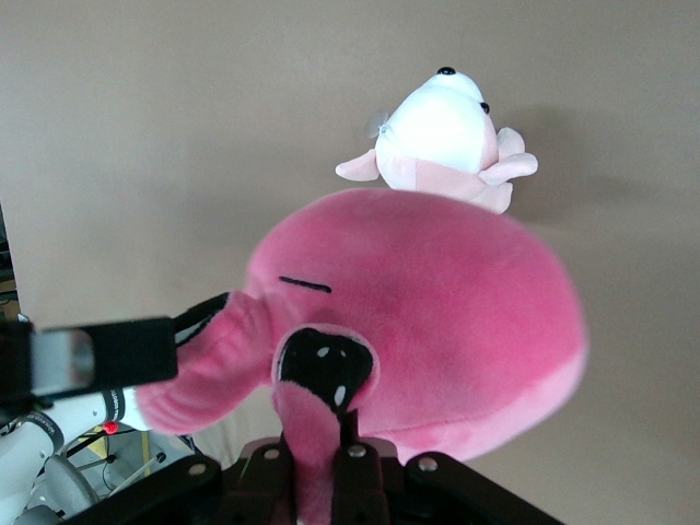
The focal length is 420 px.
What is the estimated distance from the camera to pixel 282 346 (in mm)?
142

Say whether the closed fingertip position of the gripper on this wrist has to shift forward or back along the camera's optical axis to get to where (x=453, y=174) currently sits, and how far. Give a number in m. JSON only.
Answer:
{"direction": "forward", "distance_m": 0.176}

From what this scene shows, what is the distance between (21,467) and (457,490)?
0.803 m

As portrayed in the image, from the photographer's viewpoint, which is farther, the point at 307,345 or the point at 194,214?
the point at 194,214

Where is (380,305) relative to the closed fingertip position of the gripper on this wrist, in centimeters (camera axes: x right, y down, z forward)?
(2.2, -4.3, 0.5)

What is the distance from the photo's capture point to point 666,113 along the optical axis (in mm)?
381

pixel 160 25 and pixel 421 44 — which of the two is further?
pixel 160 25

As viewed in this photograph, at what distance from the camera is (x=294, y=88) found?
0.577 m

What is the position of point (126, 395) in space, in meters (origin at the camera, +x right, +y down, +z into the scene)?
(-0.440, 0.255, 0.817)

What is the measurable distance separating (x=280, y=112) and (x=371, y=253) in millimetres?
482

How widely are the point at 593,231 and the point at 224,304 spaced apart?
40.1 cm

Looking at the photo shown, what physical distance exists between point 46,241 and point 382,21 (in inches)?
40.87

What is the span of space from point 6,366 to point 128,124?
722mm

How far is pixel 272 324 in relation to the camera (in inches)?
6.94

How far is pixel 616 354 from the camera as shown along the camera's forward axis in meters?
0.454

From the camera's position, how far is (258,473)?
0.108 metres

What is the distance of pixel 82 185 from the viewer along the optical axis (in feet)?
3.034

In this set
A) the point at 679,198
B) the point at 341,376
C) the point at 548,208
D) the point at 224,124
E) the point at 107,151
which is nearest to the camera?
the point at 341,376

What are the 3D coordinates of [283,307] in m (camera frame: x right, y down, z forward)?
(-0.028, 0.018, 0.175)

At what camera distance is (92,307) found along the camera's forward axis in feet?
3.414

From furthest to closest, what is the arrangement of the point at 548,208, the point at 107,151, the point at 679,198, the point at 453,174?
1. the point at 107,151
2. the point at 548,208
3. the point at 679,198
4. the point at 453,174

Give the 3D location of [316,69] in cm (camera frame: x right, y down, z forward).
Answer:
(-4.7, -25.6, 55.3)

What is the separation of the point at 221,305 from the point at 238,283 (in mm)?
573

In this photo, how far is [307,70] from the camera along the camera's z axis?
22.06 inches

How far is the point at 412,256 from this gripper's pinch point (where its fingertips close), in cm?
7.4

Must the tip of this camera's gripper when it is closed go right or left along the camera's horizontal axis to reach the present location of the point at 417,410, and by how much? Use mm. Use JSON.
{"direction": "right", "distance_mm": 35}

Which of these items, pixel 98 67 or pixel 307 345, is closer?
pixel 307 345
